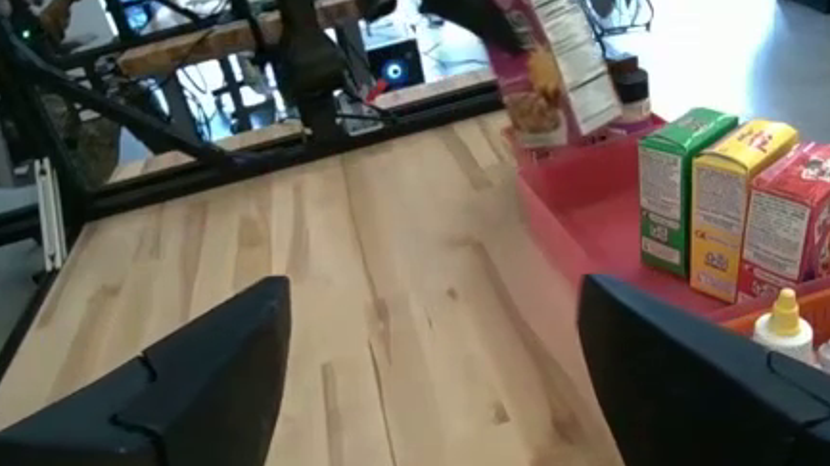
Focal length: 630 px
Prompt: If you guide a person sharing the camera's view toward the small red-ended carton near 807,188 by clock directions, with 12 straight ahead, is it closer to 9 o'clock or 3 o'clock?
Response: 3 o'clock

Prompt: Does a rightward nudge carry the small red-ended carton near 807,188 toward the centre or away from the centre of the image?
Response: Away from the centre

